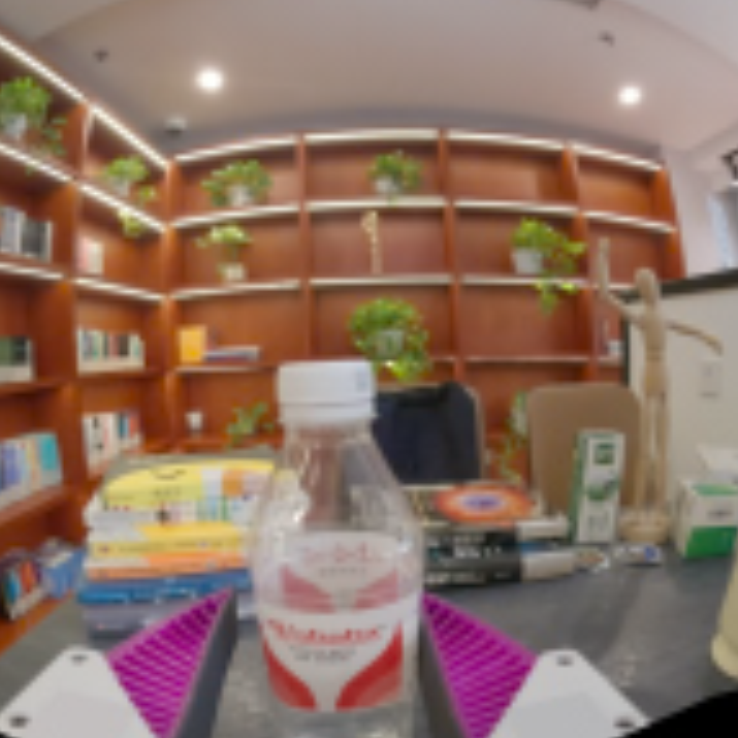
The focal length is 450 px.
<question>Give the depth of the surface at (x=12, y=539) relative to the camera. No need to be exact.</question>
<answer>1.3 m</answer>
<question>Give the depth of the surface at (x=12, y=203) relative to the camera. No need to be exact.</question>
<answer>1.4 m</answer>
<question>Give the depth of the surface at (x=446, y=565) relative to the camera. No need to be exact.</question>
<answer>0.4 m</answer>
<question>Give the depth of the surface at (x=327, y=260) relative to the camera. No need to be exact.</question>
<answer>2.5 m</answer>
<question>Give the depth of the surface at (x=245, y=214) relative to the camera. No need to be exact.</question>
<answer>2.4 m</answer>
<question>Give the depth of the surface at (x=374, y=64) relative to the camera. No need to be exact.</question>
<answer>1.9 m</answer>
<question>Next, the distance between the surface at (x=374, y=64) and the surface at (x=12, y=203). No need to be exact.</question>
<answer>1.8 m</answer>
<question>If you stretched a string from the surface at (x=12, y=539) straight to the surface at (x=245, y=214), how long would it be? No need to be exact.</question>
<answer>2.0 m</answer>
